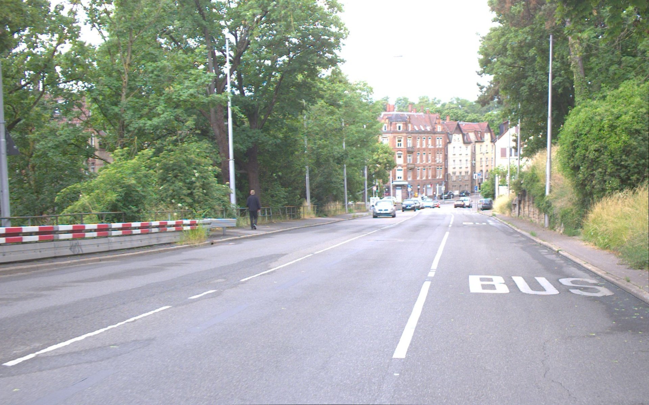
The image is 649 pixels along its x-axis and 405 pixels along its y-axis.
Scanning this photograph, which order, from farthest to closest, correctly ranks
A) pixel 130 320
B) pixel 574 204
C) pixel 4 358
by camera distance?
pixel 574 204 → pixel 130 320 → pixel 4 358

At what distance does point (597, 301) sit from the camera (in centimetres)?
1725

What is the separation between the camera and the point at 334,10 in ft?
201

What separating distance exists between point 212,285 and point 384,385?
10.5 metres

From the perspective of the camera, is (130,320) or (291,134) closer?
(130,320)

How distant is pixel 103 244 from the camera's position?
2843 centimetres

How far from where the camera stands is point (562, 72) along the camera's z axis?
6931cm

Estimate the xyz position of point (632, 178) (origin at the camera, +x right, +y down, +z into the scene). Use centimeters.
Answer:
(1066, -68, 3981)

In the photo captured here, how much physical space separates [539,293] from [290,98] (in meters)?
47.1

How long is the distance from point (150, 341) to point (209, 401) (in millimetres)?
3366

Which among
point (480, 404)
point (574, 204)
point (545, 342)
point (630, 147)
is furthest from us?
point (574, 204)

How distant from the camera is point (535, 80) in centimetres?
7076

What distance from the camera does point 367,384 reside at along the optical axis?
367 inches

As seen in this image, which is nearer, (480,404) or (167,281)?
(480,404)

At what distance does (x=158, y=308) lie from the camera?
1515 centimetres

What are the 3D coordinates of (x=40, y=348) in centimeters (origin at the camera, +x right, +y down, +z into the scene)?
(-268, 142, 1101)

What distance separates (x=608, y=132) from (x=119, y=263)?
20581 millimetres

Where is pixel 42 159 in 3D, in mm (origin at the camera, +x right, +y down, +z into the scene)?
(-12763, -1743, 52759)

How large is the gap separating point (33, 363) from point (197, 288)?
28.0 ft

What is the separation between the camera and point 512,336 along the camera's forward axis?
495 inches

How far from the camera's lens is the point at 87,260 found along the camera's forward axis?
25.6 m

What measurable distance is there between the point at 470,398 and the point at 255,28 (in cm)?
5858
